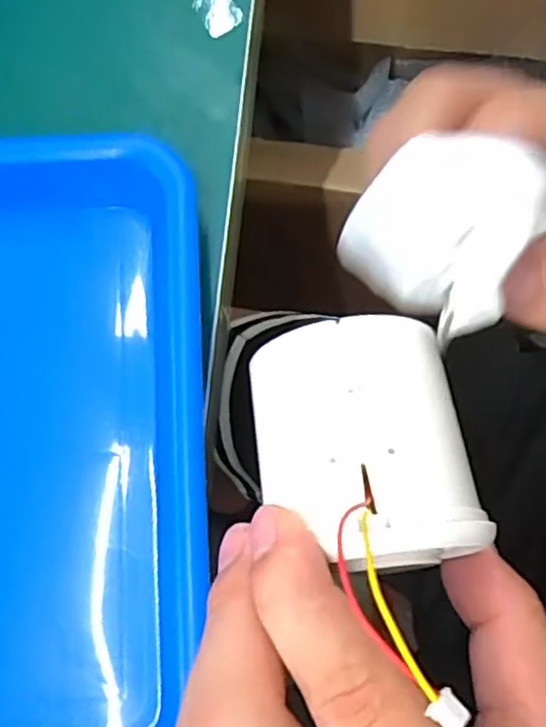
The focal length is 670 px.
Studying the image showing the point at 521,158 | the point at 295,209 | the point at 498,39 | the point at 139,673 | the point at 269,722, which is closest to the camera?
the point at 269,722

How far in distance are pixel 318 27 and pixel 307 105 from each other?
0.129 m

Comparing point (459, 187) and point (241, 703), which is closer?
point (241, 703)

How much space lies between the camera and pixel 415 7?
0.772 meters

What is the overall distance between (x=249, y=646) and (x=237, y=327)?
14.48 inches

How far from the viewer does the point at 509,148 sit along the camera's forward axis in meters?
0.151

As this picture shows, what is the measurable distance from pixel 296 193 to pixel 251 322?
0.629 ft

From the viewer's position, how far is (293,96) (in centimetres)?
93.2

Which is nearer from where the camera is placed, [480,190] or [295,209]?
[480,190]

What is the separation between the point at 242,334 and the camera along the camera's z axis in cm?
49.1

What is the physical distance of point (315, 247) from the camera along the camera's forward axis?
66.5 cm

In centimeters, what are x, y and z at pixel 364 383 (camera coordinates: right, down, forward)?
(2.1, 0.4, 15.7)

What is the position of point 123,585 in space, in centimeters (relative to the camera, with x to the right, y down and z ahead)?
(-5.9, 8.7, 26.4)

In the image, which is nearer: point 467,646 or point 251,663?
point 251,663

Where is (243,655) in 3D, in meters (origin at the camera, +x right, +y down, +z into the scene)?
(-0.006, 0.058, 0.135)

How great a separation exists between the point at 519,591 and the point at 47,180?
228mm

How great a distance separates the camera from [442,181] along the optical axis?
0.518 feet

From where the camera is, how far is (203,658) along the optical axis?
138 mm

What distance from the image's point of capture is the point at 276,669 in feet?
0.438

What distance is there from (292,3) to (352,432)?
0.756 m

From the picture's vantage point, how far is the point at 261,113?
969 millimetres

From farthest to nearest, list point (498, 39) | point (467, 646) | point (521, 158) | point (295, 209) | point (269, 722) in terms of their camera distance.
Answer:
1. point (498, 39)
2. point (295, 209)
3. point (467, 646)
4. point (521, 158)
5. point (269, 722)

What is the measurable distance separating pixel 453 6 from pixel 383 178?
0.723 meters
